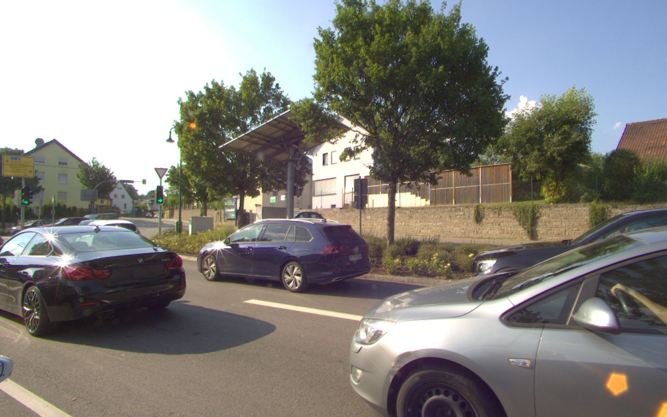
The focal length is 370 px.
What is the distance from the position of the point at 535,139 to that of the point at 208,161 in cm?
1649

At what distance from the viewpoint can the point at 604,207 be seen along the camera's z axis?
18064 millimetres

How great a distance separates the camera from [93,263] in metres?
4.82

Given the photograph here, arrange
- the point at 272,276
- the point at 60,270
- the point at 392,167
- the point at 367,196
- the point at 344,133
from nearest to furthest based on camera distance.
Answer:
the point at 60,270, the point at 272,276, the point at 392,167, the point at 344,133, the point at 367,196

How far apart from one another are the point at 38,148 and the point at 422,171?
224ft

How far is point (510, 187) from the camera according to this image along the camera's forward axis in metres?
23.9

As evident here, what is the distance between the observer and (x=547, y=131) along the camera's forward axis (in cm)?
2186

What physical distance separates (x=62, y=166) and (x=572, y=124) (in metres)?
69.5

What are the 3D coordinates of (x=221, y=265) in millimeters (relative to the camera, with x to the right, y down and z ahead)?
(-2636, 1306, 8873)

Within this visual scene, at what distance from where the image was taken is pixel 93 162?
5569 cm

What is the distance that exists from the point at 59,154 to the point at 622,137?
76.1 meters

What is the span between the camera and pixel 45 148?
5984cm

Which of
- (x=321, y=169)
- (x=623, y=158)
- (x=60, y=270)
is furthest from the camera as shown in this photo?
(x=321, y=169)

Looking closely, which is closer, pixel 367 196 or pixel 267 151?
pixel 367 196

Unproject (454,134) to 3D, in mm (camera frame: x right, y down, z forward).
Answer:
(3199, -1867, 9781)

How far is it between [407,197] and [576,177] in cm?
1191

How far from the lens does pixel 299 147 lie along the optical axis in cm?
1566

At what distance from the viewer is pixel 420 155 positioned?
34.2 feet

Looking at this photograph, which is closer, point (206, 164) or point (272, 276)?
point (272, 276)

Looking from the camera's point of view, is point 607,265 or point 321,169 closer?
point 607,265

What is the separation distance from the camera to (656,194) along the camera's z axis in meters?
17.7

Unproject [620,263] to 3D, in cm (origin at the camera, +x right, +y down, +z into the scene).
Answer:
(148, 27, 188)

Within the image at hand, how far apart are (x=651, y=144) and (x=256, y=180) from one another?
3526 cm
